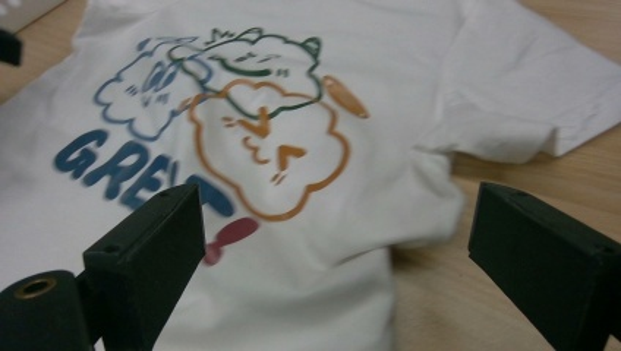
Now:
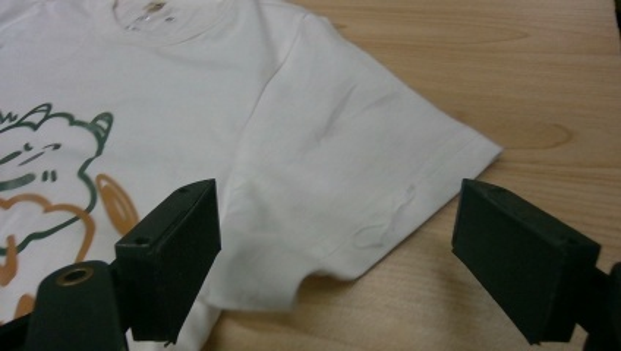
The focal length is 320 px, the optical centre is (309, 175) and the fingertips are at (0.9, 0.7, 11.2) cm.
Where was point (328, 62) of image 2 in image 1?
[510, 19]
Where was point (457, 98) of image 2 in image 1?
out of view
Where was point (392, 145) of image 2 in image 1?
[572, 79]
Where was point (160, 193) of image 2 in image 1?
[380, 93]
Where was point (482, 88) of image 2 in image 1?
out of view
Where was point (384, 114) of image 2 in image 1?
[562, 59]
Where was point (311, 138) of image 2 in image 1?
[503, 69]
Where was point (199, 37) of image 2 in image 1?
out of view
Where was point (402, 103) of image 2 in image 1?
[576, 53]
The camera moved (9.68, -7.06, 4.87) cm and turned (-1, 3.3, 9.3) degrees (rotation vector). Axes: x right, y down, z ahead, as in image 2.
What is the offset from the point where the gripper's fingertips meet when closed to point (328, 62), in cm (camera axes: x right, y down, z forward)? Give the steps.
Same point in image 1: (510, 19)
Lens distortion: small
Without the rotation = (510, 19) rotated by (1, -3.3, -9.3) degrees = (460, -11)
Disparity in x = 460 - 328 = 132 px
Pixels from centre = 460 - 309 = 151 px
Depth = (focal length × move right - pixels from centre × move ahead) / disparity = (320 × 9.68 - 151 × 4.87) / 132 = (3097.6 - 735.37) / 132 = 2362.23 / 132 = 17.9 cm
Right of the camera = (x - centre x) × depth / focal length = (328 - 309) × 17.9 / 320 = 1.1 cm
Down from the camera = (y - centre y) × depth / focal length = (62 - 175) × 17.9 / 320 = -6.3 cm
Offset = (right, down, depth) - fingertips = (1.1, -6.3, 17.9) - (0.9, 0.7, 11.2) = (0.2, -7.0, 6.7) cm
If I closed now, would that point be between the fingertips? no
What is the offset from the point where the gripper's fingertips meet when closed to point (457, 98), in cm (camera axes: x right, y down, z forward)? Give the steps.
Same point in image 1: out of view, so can't triangulate
Depth ≈ 15.2 cm
Right of the camera = (x - centre x) × depth / focal length = (457 - 309) × 15.2 / 320 = 7.0 cm
Down from the camera = (y - centre y) × depth / focal length = (98 - 175) × 15.2 / 320 = -3.7 cm
Offset = (right, down, depth) - fingertips = (7.0, -3.7, 15.2) - (0.9, 0.7, 11.2) = (6.1, -4.4, 4.0) cm
If I closed now, would that point be between the fingertips? no
